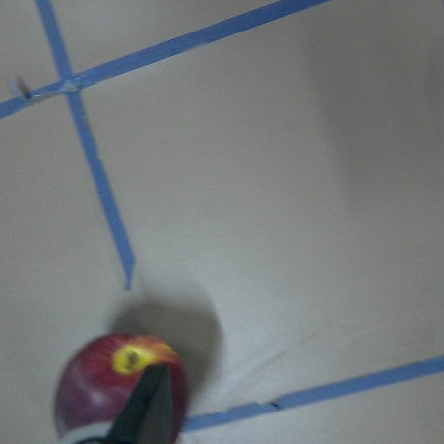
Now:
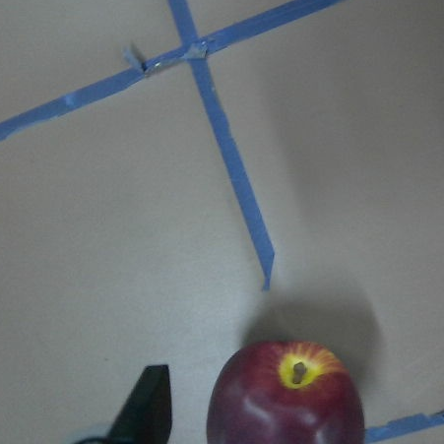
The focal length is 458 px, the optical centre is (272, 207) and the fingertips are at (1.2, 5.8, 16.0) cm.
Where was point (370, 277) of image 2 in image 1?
[214, 282]
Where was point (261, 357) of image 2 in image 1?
[100, 347]
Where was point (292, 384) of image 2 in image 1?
[124, 369]
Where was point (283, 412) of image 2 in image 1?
[112, 392]
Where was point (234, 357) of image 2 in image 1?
[83, 348]
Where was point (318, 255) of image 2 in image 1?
[171, 262]
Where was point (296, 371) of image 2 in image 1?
[129, 358]
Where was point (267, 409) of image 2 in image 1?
[95, 389]
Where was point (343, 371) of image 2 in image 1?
[171, 361]
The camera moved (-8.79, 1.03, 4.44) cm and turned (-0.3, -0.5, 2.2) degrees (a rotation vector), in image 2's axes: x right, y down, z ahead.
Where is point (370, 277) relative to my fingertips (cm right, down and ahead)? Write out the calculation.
Match in image 1: (214, 282)
Lens distortion: small
Without the rotation = (214, 282) rotated by (0.3, 0.5, -2.2) degrees = (221, 282)
Disparity in x = 221 − 370 = -149 px
Pixels from centre = 221 − 272 = -51 px
Depth = (focal length × move right − pixels from centre × move ahead) / disparity = (458 × (-8.79) − (-51) × 4.44) / (-149) = (-4025.82 − (-226.44)) / (-149) = -3799.38 / (-149) = 25.5 cm
Right of the camera = (x − centre x) × depth / focal length = (370 − 272) × 25.5 / 458 = 5.5 cm
Down from the camera = (y − centre y) × depth / focal length = (277 − 207) × 25.5 / 458 = 3.9 cm
From the fingertips = (right, down, depth) − fingertips = (5.5, 3.9, 25.5) − (1.2, 5.8, 16.0) = (4.3, -1.9, 9.5) cm
Between the fingers? no
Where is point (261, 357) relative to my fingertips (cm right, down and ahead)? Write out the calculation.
Match in image 1: (100, 347)
Lens distortion: small
Without the rotation = (100, 347) rotated by (0.3, 0.5, -2.2) degrees = (110, 350)
Disparity in x = 110 − 261 = -151 px
Pixels from centre = 110 − 272 = -162 px
Depth = (focal length × move right − pixels from centre × move ahead) / disparity = (458 × (-8.79) − (-162) × 4.44) / (-151) = (-4025.82 − (-719.28)) / (-151) = -3306.54 / (-151) = 21.9 cm
Right of the camera = (x − centre x) × depth / focal length = (261 − 272) × 21.9 / 458 = -0.5 cm
Down from the camera = (y − centre y) × depth / focal length = (357 − 207) × 21.9 / 458 = 7.2 cm
From the fingertips = (right, down, depth) − fingertips = (-0.5, 7.2, 21.9) − (1.2, 5.8, 16.0) = (-1.7, 1.4, 5.9) cm
Between the fingers? no
